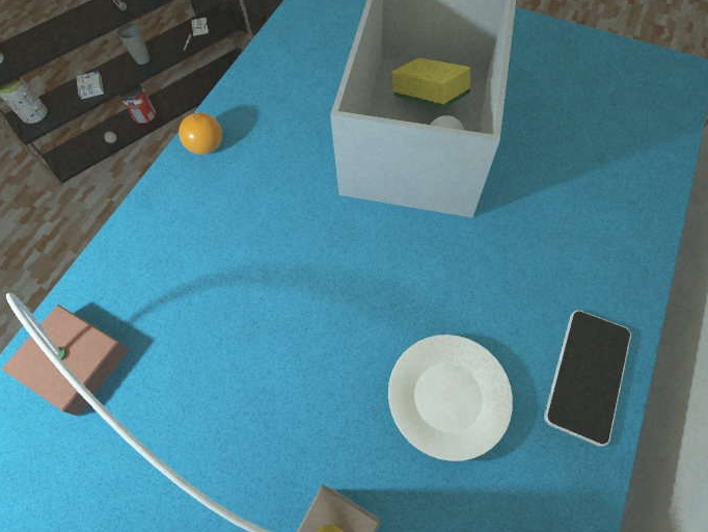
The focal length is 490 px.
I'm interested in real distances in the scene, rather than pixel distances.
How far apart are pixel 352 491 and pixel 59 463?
346 mm

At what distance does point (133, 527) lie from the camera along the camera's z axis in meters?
0.556

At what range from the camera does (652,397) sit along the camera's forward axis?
28.59 inches

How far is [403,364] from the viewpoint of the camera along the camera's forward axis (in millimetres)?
608

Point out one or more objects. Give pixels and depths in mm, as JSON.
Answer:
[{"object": "sponge", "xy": [431, 82], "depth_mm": 725}, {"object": "phone", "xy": [589, 378], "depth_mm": 601}, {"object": "plate", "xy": [450, 397], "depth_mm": 601}]

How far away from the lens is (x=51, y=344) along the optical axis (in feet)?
1.945

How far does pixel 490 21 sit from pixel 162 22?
186.5 cm

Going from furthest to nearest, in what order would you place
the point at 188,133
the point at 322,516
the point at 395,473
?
the point at 188,133
the point at 395,473
the point at 322,516

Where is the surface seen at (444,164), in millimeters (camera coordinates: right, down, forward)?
(115, -128, 620)

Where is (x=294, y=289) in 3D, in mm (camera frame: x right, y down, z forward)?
(-81, 32, 674)

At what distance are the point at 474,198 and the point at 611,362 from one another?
0.268 meters

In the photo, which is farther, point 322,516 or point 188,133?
point 188,133

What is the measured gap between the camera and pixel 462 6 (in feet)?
2.419

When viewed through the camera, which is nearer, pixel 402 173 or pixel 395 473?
pixel 395 473

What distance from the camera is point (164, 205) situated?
0.740m

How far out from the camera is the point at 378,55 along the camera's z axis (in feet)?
2.675

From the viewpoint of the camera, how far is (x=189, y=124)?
0.732 metres

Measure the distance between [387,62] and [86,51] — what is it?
1.786 metres
